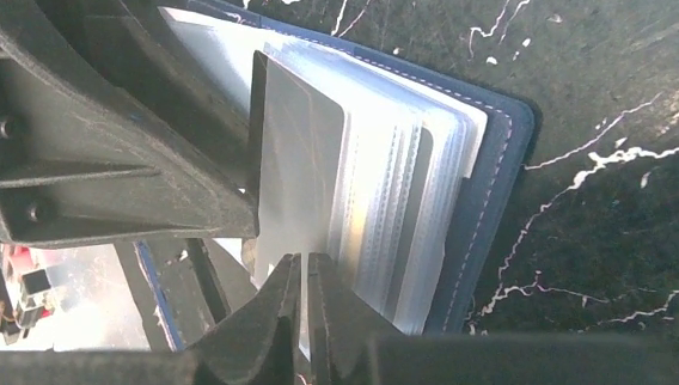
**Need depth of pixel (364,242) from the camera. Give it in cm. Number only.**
13.2

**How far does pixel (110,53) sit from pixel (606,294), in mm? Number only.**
159

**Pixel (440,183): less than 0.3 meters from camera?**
Yes

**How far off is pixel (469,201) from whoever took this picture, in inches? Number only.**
5.1

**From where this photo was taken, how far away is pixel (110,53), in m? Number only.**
0.168

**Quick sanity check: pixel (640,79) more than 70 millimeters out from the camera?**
Yes

